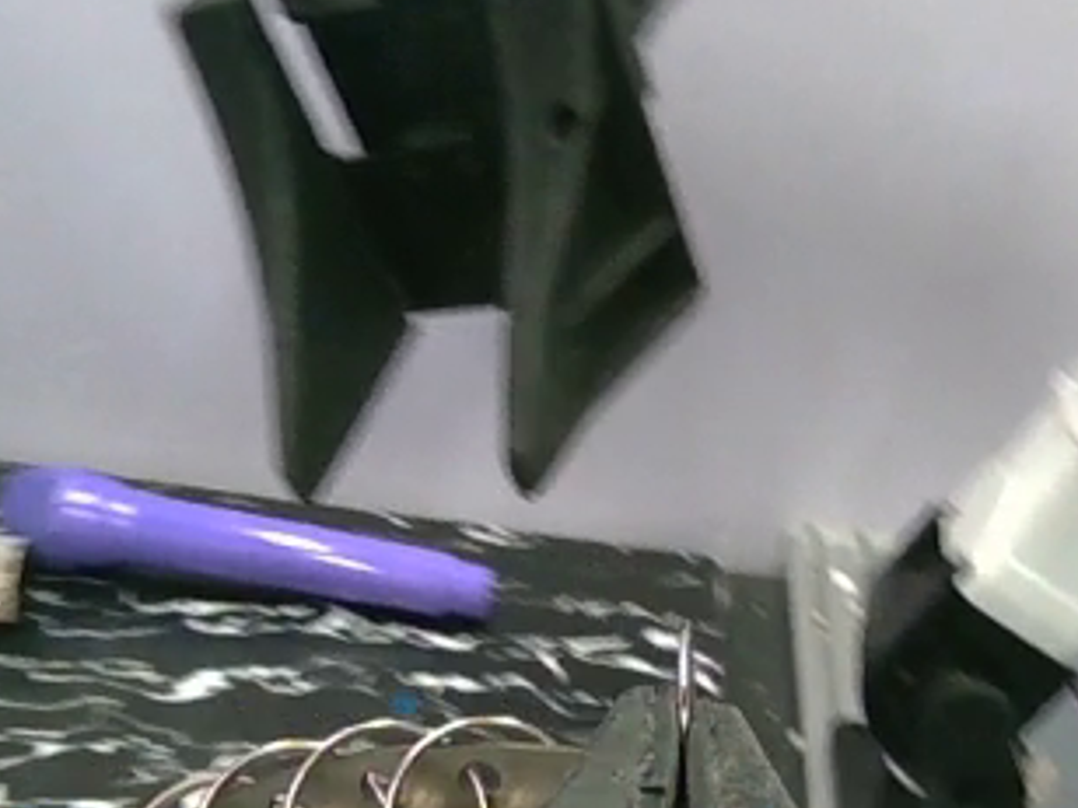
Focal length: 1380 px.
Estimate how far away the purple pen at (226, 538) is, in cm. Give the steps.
True size ≈ 22.8 cm
Opposite edges: (2, 510), (492, 573)
Size in the image = √((492 - 2)² + (573 - 510)²) = 494 px
Distance from the camera = focal length · true size / size in the image = 1380 · 22.8 / 494 = 63.7 cm
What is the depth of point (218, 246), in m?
0.708
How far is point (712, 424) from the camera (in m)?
0.766
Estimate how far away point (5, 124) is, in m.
0.680
